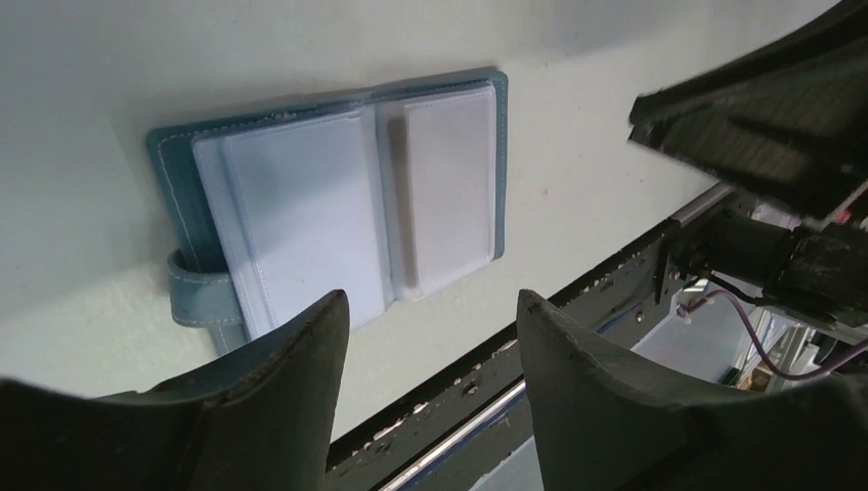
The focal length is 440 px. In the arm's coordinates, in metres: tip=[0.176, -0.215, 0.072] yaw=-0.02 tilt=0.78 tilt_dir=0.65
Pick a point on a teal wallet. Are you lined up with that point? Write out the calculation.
Teal wallet: at (206, 307)
Going straight down, the gripper lands at: (355, 247)
Gap right in the image ~ -0.061 m
Gap up in the image ~ -0.005 m
Image right, in the arm's axes = (cos(yaw), sin(yaw)) = (cos(-0.02), sin(-0.02)) = (1.000, -0.020)
Image up, in the arm's axes = (-sin(yaw), cos(yaw)) = (0.020, 1.000)
Move = gap right * image right + gap up * image up = -0.061 * (1.000, -0.020) + (-0.005) * (0.020, 1.000) = (-0.061, -0.004) m
New position = tip + move = (0.176, -0.215) + (-0.061, -0.004) = (0.115, -0.219) m
Distance to move = sqrt((-0.061)**2 + (-0.004)**2) = 0.061 m
Lined up (within 0.02 m)? 0.061 >= 0.02, so no
